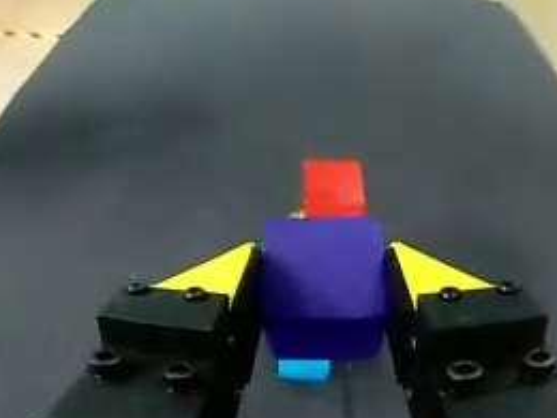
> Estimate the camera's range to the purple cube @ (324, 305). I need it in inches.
4.0 in
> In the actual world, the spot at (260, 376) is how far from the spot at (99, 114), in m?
0.316 m
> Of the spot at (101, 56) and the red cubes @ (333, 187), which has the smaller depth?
The red cubes @ (333, 187)
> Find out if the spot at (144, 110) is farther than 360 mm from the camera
Yes
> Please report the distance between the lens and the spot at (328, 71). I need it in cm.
49.8 cm
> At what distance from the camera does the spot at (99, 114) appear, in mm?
452 mm
